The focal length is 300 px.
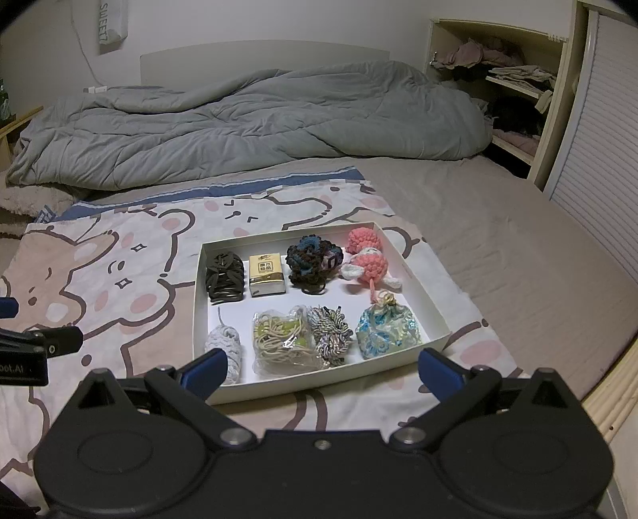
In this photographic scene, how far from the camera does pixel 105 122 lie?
0.71 meters

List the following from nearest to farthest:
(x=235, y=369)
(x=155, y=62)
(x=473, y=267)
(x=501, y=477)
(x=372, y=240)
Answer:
(x=501, y=477)
(x=235, y=369)
(x=372, y=240)
(x=473, y=267)
(x=155, y=62)

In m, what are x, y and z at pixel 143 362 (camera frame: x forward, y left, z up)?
(0.347, 0.255, -0.120)

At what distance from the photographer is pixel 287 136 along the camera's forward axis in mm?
849

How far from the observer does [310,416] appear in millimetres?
317

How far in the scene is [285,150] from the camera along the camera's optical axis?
0.86 metres

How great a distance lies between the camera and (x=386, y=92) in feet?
3.49

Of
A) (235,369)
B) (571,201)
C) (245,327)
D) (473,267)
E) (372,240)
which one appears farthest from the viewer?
(571,201)

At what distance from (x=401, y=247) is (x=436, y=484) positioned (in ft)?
1.73

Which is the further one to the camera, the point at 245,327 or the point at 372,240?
the point at 372,240

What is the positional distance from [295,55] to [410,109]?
23.01 inches

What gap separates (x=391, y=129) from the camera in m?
0.94

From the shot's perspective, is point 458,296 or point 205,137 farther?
point 205,137

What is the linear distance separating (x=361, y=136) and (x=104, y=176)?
0.83 metres

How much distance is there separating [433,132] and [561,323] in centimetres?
82.0

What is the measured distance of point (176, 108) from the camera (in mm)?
890

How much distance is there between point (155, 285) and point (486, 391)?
51.9 cm

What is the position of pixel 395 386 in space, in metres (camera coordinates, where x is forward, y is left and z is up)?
(0.350, -0.088, -0.138)

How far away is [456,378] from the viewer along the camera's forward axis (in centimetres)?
9.1

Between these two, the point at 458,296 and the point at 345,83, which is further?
the point at 345,83

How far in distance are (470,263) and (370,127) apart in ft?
2.01

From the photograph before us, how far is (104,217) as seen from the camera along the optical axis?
0.58 metres

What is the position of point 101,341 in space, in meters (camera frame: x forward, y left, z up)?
(0.354, 0.346, -0.100)
